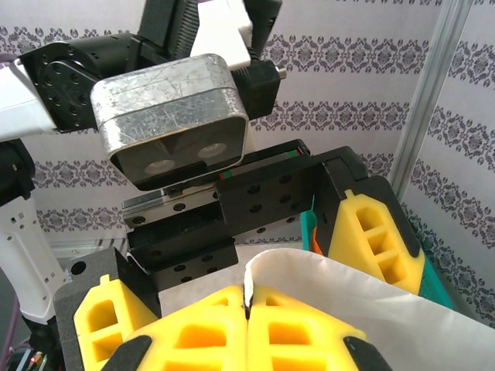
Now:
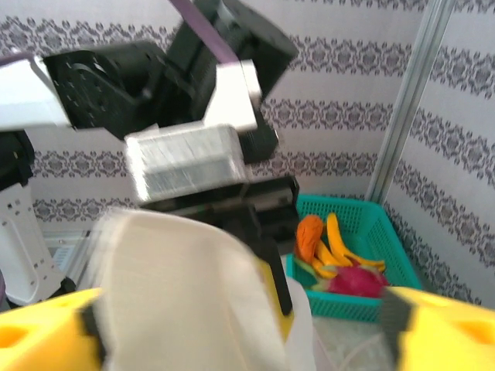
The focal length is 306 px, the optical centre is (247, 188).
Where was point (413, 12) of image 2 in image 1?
[430, 7]
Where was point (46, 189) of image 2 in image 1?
[57, 200]
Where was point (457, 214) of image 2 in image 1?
[482, 216]
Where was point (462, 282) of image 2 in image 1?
[489, 287]
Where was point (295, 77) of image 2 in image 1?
[308, 78]
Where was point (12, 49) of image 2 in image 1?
hidden
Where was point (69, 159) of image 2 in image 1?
[80, 169]
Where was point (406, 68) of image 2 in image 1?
[423, 65]
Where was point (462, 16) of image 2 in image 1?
[483, 9]
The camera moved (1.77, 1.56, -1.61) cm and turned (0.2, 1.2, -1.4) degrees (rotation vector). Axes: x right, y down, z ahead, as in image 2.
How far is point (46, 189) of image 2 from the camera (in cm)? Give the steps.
Match in image 1: (57, 200)
Lens distortion: small
Corrected for the turn = (57, 200) rotated by (-0.2, -1.2, 1.4) degrees = (48, 196)
Parallax in y = 196 - 189 = 7 px, too small to triangulate
Depth by eye ≈ 73.9 cm
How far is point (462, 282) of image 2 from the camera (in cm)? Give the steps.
Match in image 1: (489, 287)
Lens distortion: small
Corrected for the turn = (489, 287) rotated by (-0.2, -1.2, 1.4) degrees = (477, 292)
Parallax in x = 477 - 462 = 15 px
Pixels from centre = 477 - 247 = 230 px
Depth = (focal length × move right - pixels from centre × move ahead) / parallax = (306 × 1.77 - 230 × (-1.61)) / 15 = (541.62 - (-370.3)) / 15 = 911.92 / 15 = 60.8 cm
